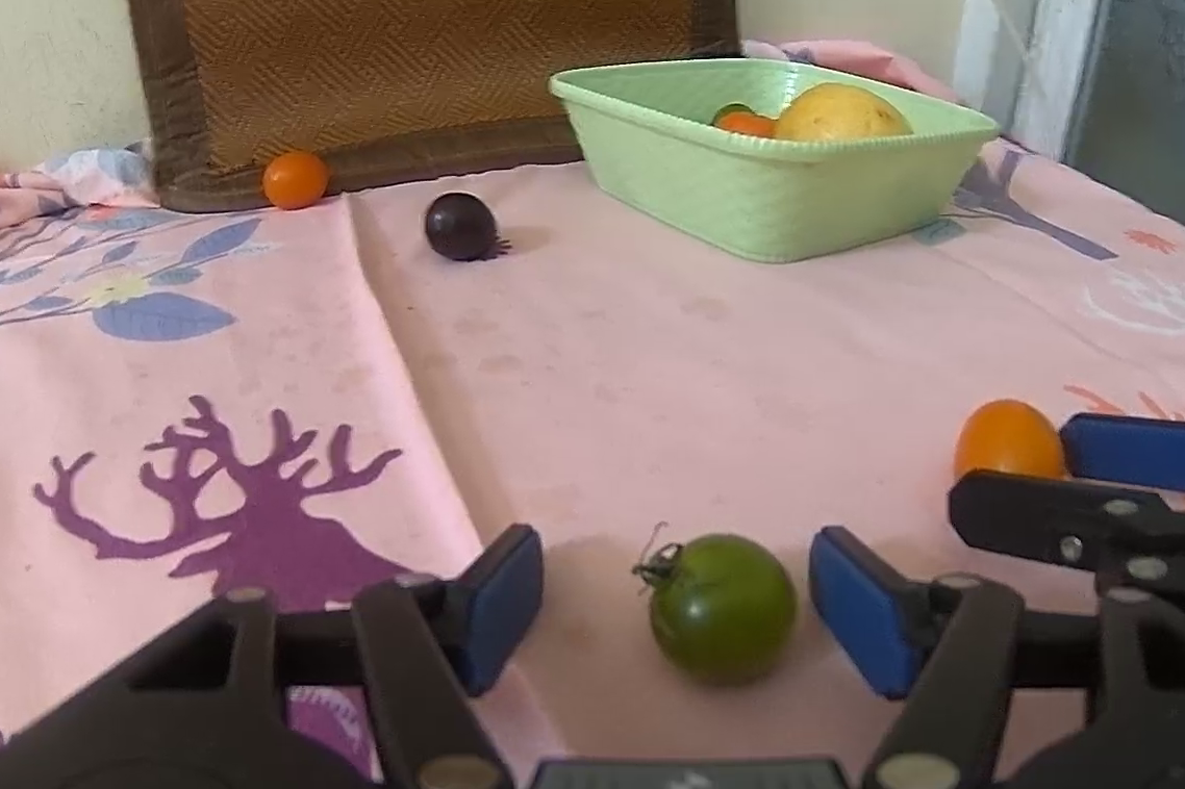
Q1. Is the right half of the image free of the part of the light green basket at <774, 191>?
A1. no

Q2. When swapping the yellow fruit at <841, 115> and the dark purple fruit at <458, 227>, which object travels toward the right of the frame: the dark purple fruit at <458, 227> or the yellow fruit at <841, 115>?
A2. the dark purple fruit

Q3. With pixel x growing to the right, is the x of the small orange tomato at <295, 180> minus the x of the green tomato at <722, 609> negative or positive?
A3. negative

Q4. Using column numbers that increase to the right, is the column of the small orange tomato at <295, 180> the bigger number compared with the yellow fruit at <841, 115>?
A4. no

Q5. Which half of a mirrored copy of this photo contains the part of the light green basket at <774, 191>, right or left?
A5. left

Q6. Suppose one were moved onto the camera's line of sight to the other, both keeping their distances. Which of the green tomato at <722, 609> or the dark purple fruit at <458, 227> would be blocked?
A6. the dark purple fruit

